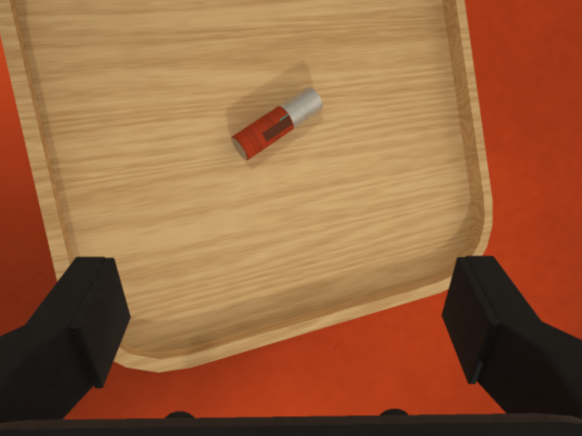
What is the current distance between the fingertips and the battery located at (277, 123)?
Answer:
120 mm
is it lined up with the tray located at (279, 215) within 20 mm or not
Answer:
nope
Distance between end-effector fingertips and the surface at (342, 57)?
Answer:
170 mm
